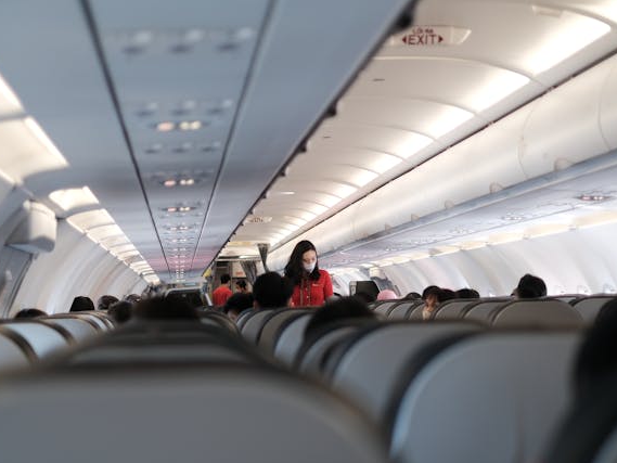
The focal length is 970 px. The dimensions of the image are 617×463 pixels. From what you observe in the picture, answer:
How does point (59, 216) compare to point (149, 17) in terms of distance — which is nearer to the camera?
point (149, 17)

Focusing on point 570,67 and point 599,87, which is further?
point 570,67

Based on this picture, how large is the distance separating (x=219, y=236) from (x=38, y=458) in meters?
23.9

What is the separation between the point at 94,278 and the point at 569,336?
2887cm

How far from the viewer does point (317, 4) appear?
238 inches

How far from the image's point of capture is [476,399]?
2.95m

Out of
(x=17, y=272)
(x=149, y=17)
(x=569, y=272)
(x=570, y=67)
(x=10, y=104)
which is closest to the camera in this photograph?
(x=149, y=17)

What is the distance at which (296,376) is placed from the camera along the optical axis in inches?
56.1

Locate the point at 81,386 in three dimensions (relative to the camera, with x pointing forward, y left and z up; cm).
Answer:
(131, 31, -21)

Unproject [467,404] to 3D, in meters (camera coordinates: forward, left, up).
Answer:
(2.92, -0.48, -0.52)

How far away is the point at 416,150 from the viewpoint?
18981mm

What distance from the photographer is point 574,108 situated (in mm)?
10529

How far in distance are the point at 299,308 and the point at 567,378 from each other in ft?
15.4

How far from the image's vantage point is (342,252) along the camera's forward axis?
91.2 feet

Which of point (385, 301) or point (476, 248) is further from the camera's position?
point (476, 248)

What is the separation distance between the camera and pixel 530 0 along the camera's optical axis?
35.1 feet

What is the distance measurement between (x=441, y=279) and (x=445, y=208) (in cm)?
1672

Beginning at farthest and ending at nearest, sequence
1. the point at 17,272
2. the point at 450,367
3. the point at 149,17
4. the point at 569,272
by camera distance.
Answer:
the point at 569,272
the point at 17,272
the point at 149,17
the point at 450,367

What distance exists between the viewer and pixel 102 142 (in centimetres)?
1057

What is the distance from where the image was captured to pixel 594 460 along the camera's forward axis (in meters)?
1.79

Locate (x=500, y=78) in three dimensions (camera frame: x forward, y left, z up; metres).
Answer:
(13.84, -2.74, 2.18)

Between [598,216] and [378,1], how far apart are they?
45.5 ft

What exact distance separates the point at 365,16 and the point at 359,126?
450 inches
